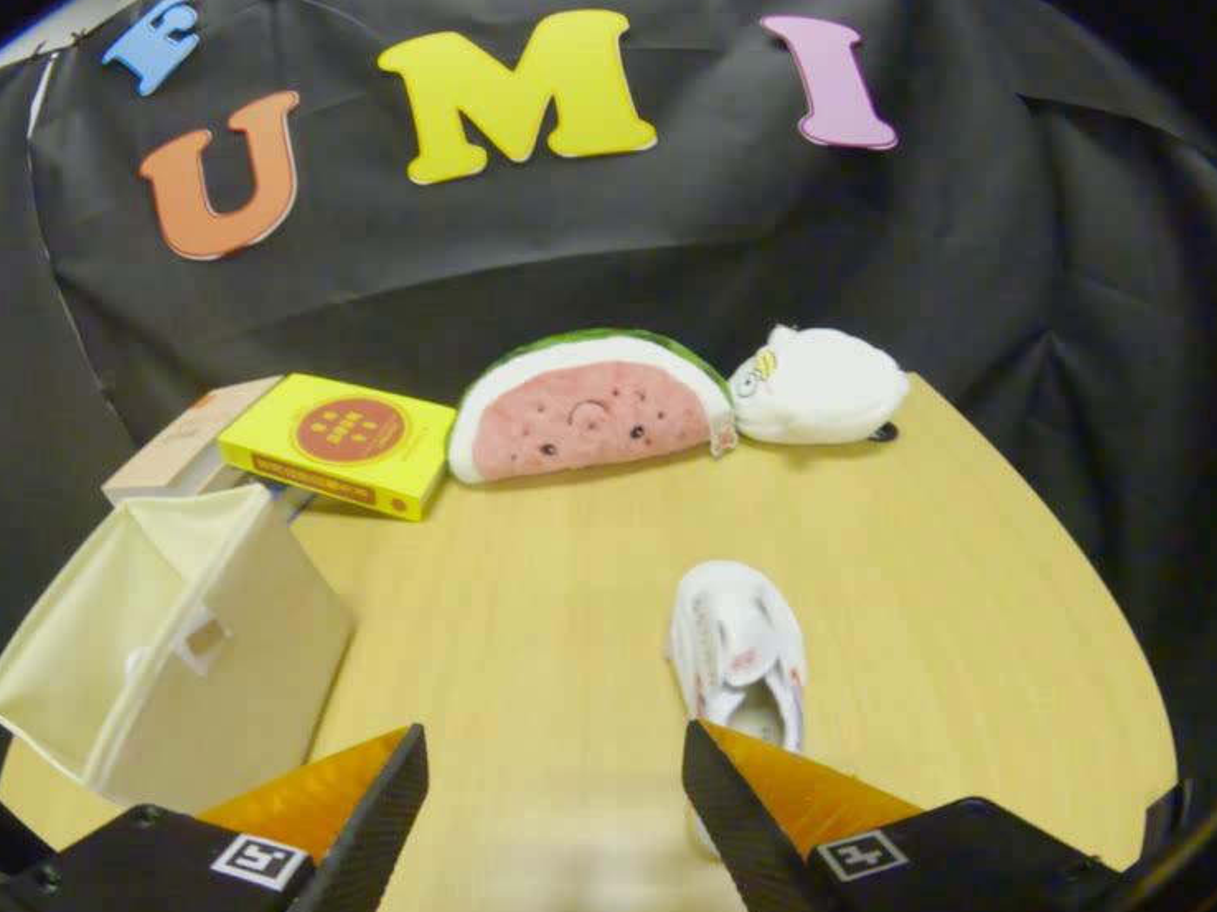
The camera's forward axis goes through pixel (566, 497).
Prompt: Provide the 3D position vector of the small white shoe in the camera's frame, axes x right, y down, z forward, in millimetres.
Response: [93, 97, 259]

